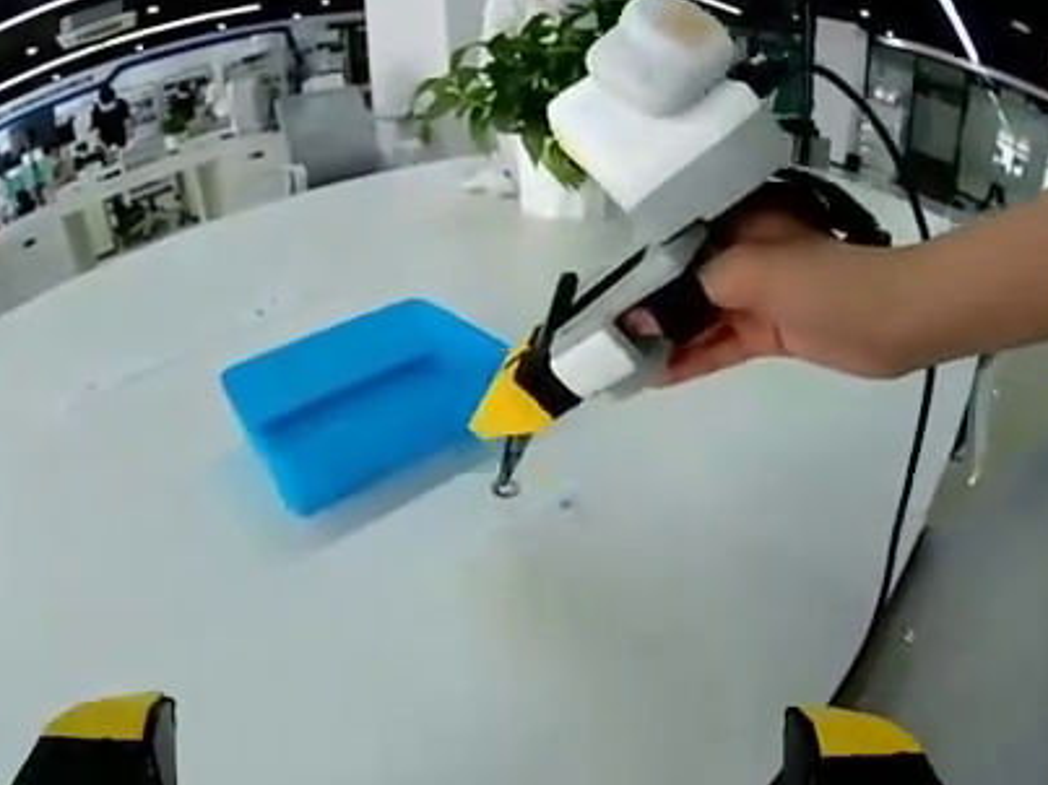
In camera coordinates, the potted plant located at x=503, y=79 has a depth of 24.3 inches.
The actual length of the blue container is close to 7.3 inches.
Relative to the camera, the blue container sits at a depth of 15.3 inches.
